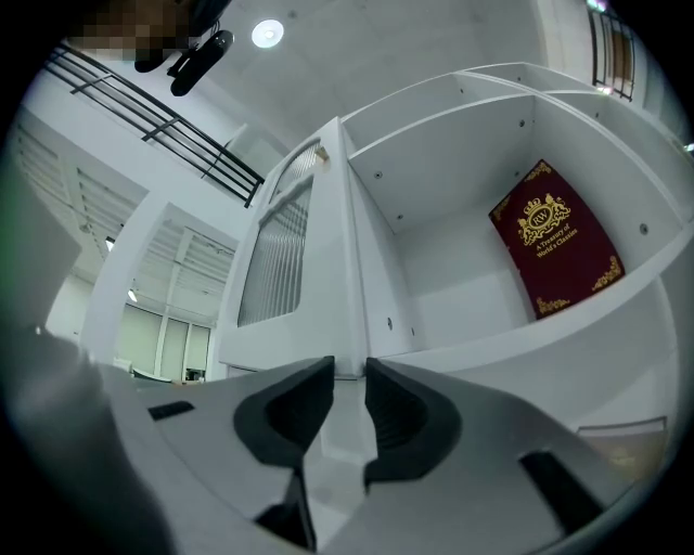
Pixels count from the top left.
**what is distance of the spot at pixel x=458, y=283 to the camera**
312 mm

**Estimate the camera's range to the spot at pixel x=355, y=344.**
120 mm

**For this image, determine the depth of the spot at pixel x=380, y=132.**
432 mm

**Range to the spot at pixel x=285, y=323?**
158 mm

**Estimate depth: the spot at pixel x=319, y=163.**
278 mm

